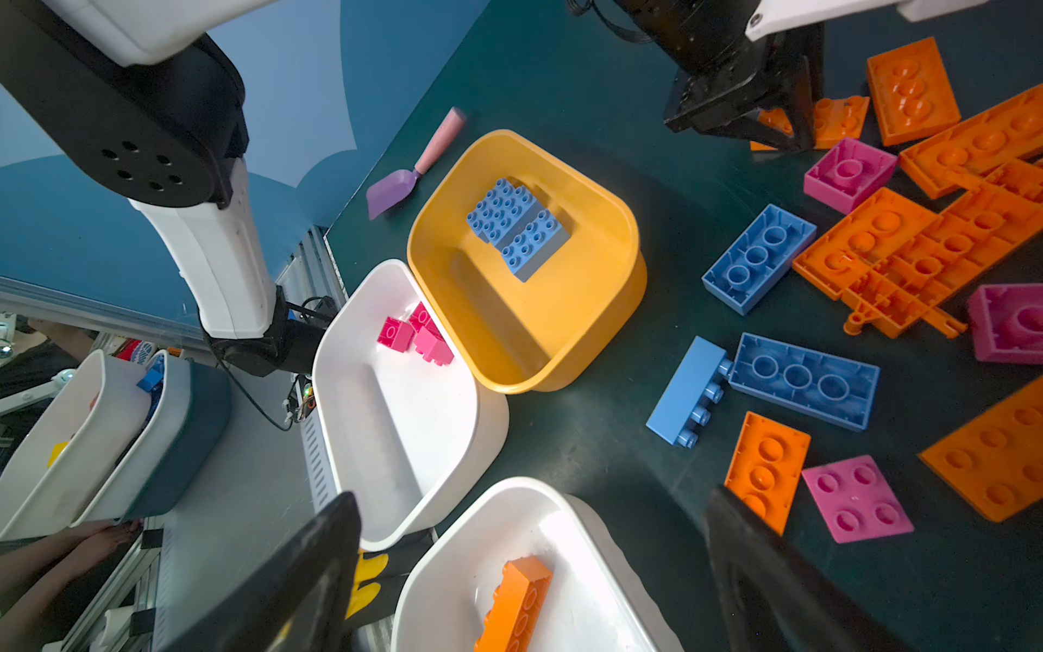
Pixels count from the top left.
The orange brick @ x=910, y=89 is where the pink trowel @ x=393, y=188 needs to go. Does it have to move closer to the camera or farther from the camera?
closer

In camera terms, the target is the yellow container @ x=530, y=331: what left/right, up/down and forward/back move should the pink trowel @ x=393, y=188 make to get there?
right: 207 millimeters / down: 188 millimeters / back: 218 millimeters

Is the width of the blue brick @ x=816, y=383 small enough for fingers that open to 60 millimeters? Reply YES or NO.
YES

quick one: does the yellow container @ x=530, y=331 move right or left to get to the blue brick @ x=816, y=383?
right

Looking at the picture, would you say the blue brick @ x=816, y=383 is left or right of the pink handle @ x=454, y=120?
right

On the image's horizontal axis, does the orange brick @ x=910, y=89 fall left or right of the pink trowel @ x=393, y=188?
right

